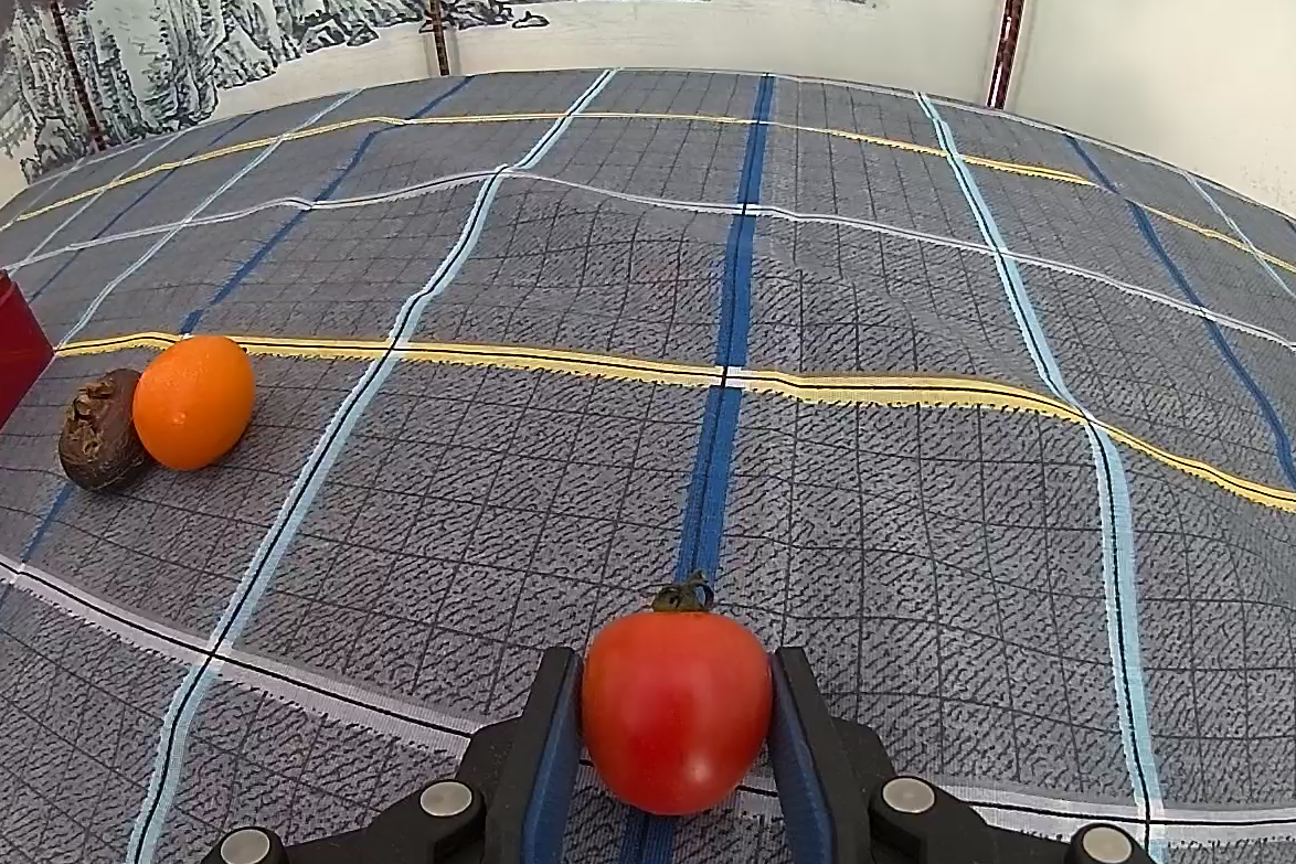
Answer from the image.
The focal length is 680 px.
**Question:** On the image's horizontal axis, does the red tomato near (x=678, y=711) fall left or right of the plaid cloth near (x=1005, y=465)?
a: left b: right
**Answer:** a

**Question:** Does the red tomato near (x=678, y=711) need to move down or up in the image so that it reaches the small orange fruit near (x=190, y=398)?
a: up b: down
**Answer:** a

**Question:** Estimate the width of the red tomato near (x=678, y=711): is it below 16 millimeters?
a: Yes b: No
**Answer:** b

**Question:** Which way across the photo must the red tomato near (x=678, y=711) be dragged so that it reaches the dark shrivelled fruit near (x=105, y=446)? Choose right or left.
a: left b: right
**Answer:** a

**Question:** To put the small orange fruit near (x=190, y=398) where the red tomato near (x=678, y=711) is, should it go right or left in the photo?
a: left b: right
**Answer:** b

